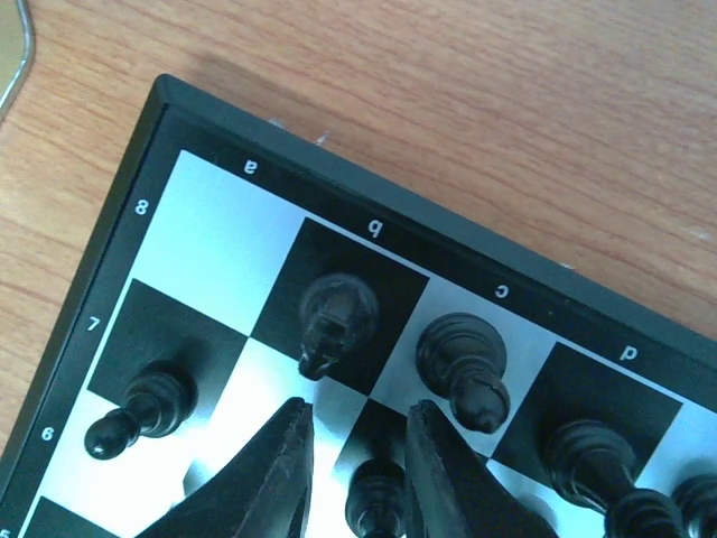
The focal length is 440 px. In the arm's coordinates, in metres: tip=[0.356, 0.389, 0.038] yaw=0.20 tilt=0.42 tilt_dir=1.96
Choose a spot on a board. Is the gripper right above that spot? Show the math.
Board: pixel (227, 212)
Where the gripper would land: (367, 404)
Gap right in the image ≈ -0.032 m
Gap up in the image ≈ 0.045 m
Image right, in the arm's axes = (cos(yaw), sin(yaw)) = (cos(0.20), sin(0.20)) = (0.980, 0.199)
Image up, in the arm's axes = (-sin(yaw), cos(yaw)) = (-0.199, 0.980)
Move = gap right × image right + gap up × image up = -0.032 × (0.980, 0.199) + 0.045 × (-0.199, 0.980) = (-0.040, 0.038) m
New position = tip + move = (0.356, 0.389) + (-0.040, 0.038) = (0.316, 0.427) m
Distance to move = √((-0.040)² + 0.038²) = 0.055 m
Lined up (within 0.02 m)? 0.055 ≥ 0.02, so no
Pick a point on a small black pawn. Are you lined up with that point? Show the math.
Small black pawn: pixel (160, 397)
Where the gripper would land: (367, 404)
Gap right in the image ≈ -0.047 m
Gap up in the image ≈ 0.003 m
Image right, in the arm's axes = (cos(yaw), sin(yaw)) = (cos(0.20), sin(0.20)) = (0.980, 0.199)
Image up, in the arm's axes = (-sin(yaw), cos(yaw)) = (-0.199, 0.980)
Move = gap right × image right + gap up × image up = -0.047 × (0.980, 0.199) + 0.003 × (-0.199, 0.980) = (-0.047, -0.006) m
New position = tip + move = (0.356, 0.389) + (-0.047, -0.006) = (0.309, 0.383) m
Distance to move = √((-0.047)² + (-0.006)²) = 0.047 m
Lined up (within 0.02 m)? 0.047 ≥ 0.02, so no
